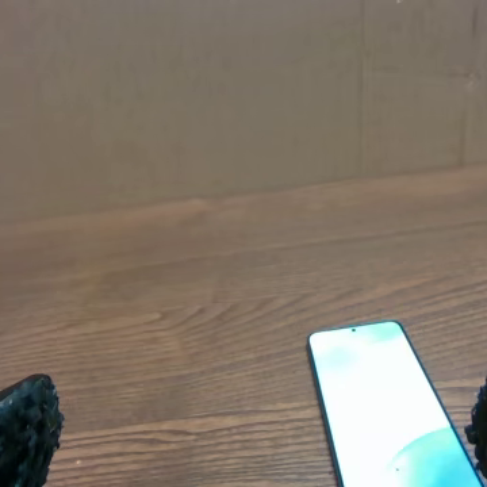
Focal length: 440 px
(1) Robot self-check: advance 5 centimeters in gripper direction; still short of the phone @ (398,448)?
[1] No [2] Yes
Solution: [2] Yes
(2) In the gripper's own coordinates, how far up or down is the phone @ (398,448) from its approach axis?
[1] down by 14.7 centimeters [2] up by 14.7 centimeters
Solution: [1] down by 14.7 centimeters
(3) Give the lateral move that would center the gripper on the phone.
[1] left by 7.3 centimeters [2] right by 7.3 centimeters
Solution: [2] right by 7.3 centimeters
